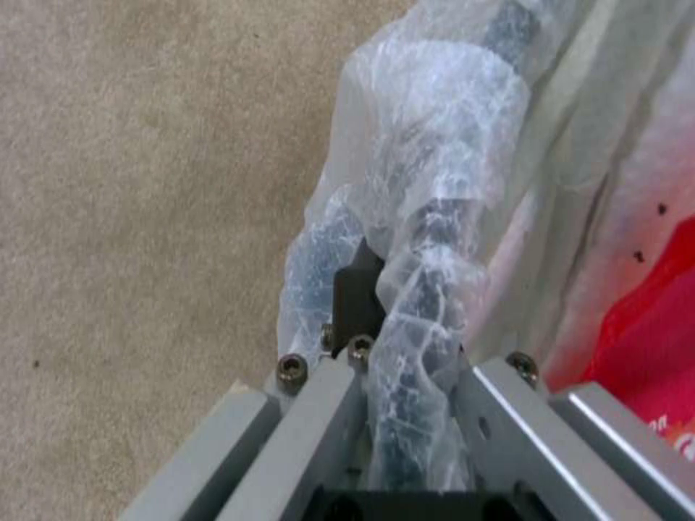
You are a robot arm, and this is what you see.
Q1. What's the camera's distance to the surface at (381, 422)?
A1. 0.092 m.

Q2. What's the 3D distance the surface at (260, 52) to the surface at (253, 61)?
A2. 0.012 m.

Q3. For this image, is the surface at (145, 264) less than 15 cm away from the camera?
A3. No.

